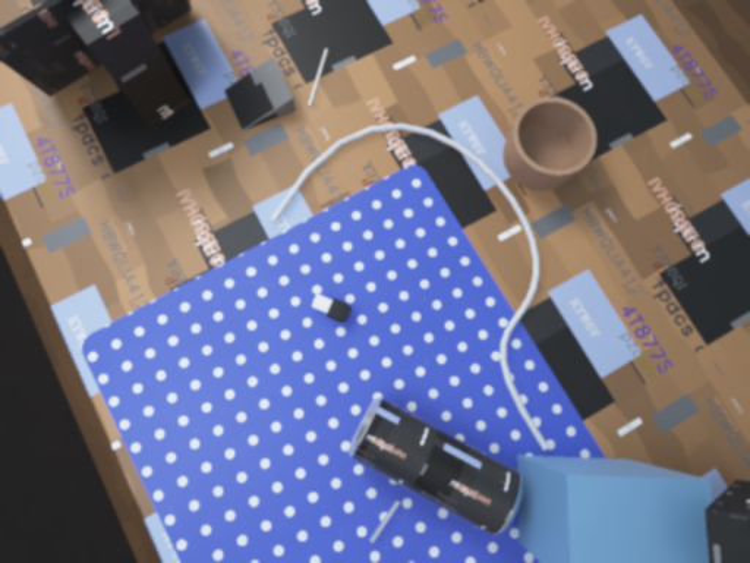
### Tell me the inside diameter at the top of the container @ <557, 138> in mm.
66

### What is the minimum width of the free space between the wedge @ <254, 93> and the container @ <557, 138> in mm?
203

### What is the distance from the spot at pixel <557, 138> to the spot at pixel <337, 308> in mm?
269

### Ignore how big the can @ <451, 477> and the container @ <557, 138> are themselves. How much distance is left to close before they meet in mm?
236

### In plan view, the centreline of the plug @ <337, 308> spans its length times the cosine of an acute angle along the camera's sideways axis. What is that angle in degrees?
23

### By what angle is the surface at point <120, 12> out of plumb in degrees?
89

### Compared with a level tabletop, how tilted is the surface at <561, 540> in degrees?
89

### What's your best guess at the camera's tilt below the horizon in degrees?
78

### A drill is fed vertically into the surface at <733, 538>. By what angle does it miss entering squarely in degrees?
41

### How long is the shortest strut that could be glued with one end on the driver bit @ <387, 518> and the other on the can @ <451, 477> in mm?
21

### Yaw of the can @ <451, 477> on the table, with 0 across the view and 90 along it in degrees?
28

